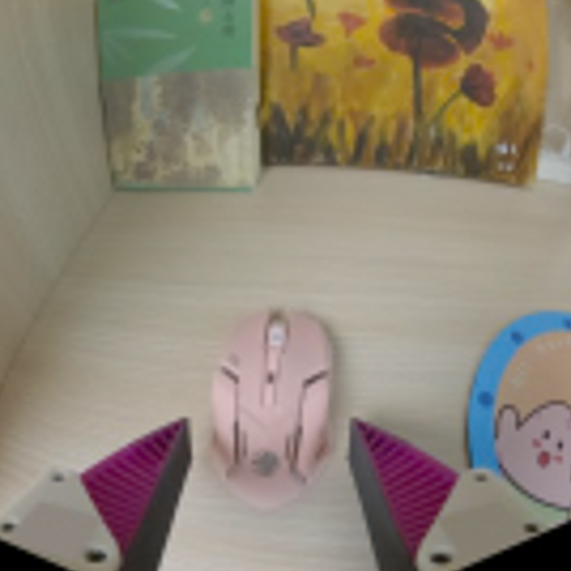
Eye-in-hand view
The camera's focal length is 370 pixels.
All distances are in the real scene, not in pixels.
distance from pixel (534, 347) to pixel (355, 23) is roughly 339 mm
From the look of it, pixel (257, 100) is 351 mm from the camera.
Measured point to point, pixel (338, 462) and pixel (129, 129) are 364 mm apart.
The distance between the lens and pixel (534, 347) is 237 mm.
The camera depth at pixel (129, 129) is 348 mm.
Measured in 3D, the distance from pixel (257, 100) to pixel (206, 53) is 75 mm.
